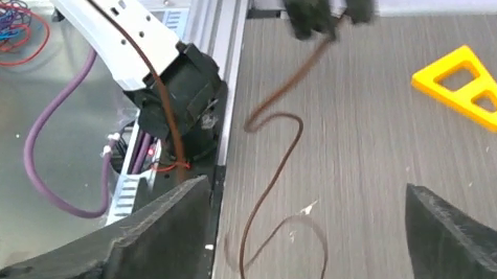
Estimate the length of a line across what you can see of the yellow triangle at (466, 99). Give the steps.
Actual size ≈ 11.7 cm
Edge pixels: (437, 61), (490, 130)
Size in pixels = sqrt((490 - 437)^2 + (130 - 61)^2) = 87 px
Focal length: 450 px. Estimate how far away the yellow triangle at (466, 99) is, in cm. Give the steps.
Distance = focal length * actual size / size in pixels = 450 * 11.7 / 87 = 60.5 cm
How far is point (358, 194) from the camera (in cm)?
51.9
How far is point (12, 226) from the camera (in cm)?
51.4
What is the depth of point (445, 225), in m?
0.105
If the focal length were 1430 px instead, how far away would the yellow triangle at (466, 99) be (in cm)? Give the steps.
Distance = focal length * actual size / size in pixels = 1430 * 11.7 / 87 = 192.3 cm
